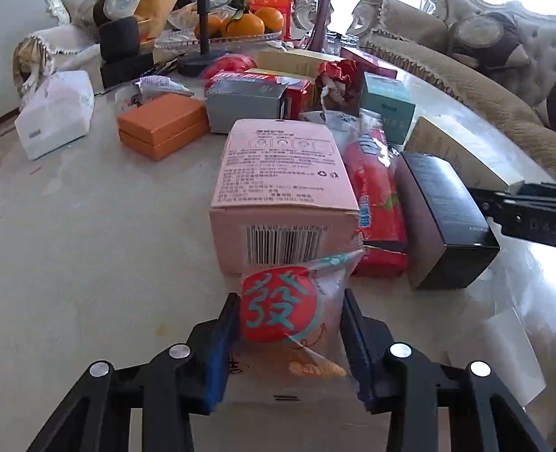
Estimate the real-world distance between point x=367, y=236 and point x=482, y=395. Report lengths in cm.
9.5 cm

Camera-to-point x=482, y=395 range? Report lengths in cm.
4.7 cm

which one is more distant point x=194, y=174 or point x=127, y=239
point x=194, y=174

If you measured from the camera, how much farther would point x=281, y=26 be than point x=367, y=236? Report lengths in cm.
35.2 cm

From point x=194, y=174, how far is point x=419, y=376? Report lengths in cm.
18.7 cm

